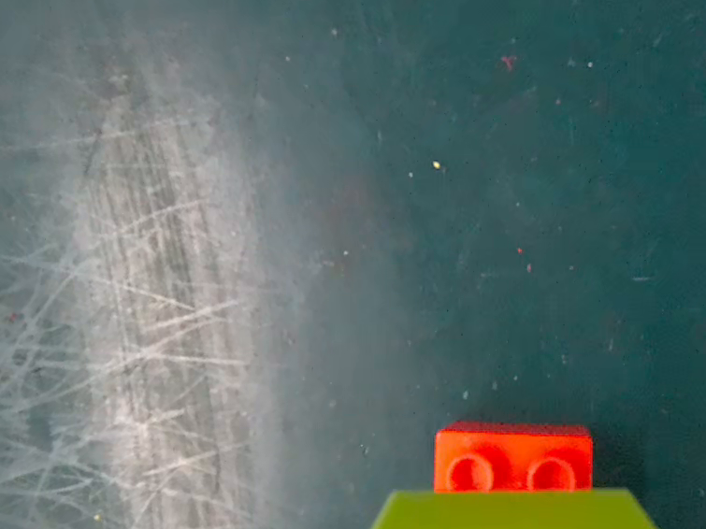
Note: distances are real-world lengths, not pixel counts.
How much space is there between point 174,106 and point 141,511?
0.089 metres

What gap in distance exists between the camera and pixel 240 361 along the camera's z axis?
154 mm

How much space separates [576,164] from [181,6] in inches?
3.94

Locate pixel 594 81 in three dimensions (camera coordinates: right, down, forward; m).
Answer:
(0.057, -0.040, 0.143)

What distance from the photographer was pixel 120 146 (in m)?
0.168

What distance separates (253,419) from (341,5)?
0.093 metres

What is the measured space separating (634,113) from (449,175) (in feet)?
0.148

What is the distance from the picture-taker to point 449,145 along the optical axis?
5.87 inches

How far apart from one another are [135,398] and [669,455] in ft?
0.407

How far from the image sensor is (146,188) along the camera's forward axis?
16.5 cm

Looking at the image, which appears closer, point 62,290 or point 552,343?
point 552,343

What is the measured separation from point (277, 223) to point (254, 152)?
1.7cm

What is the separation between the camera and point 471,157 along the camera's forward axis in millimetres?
147

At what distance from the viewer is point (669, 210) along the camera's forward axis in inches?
5.32

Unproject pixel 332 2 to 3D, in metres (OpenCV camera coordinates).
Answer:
(-0.003, -0.057, 0.160)

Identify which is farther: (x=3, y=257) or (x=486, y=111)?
(x=3, y=257)

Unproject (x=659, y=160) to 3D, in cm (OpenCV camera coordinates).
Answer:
(7.1, -2.3, 13.7)

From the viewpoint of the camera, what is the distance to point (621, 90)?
0.463 feet

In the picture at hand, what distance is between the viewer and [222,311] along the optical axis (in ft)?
0.513

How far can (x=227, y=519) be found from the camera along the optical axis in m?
0.150

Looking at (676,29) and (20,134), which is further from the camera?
(20,134)
